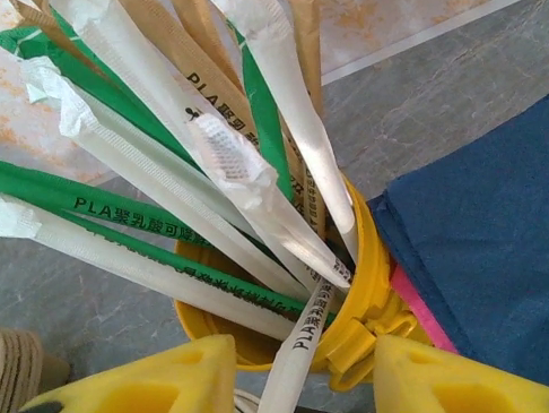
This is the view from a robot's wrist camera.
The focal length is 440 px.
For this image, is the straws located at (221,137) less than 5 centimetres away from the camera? No
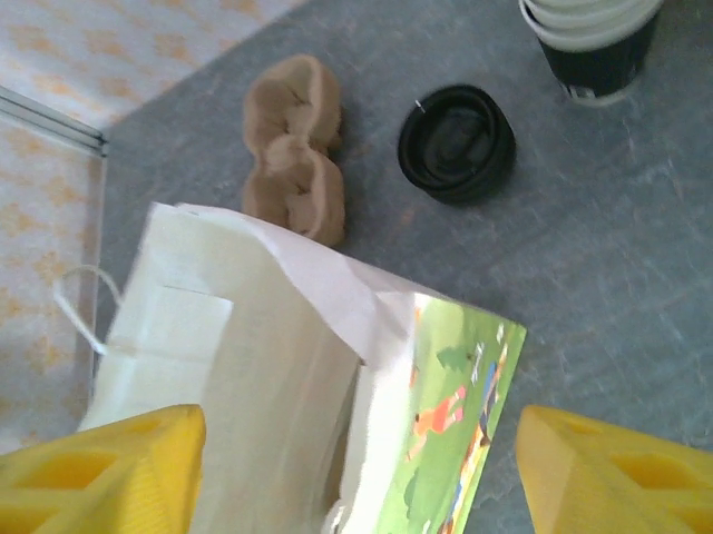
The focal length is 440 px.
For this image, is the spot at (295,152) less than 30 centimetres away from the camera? No
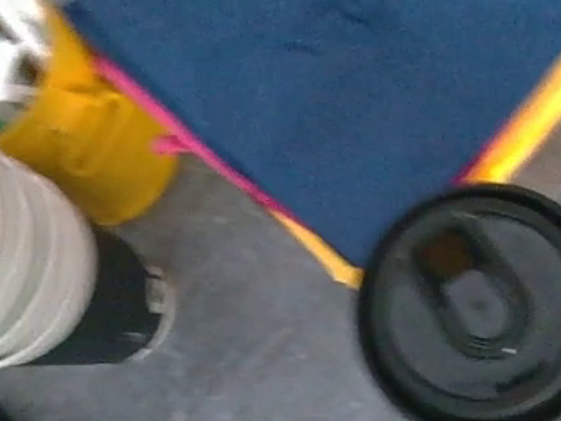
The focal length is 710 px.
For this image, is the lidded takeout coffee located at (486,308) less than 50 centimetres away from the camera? Yes
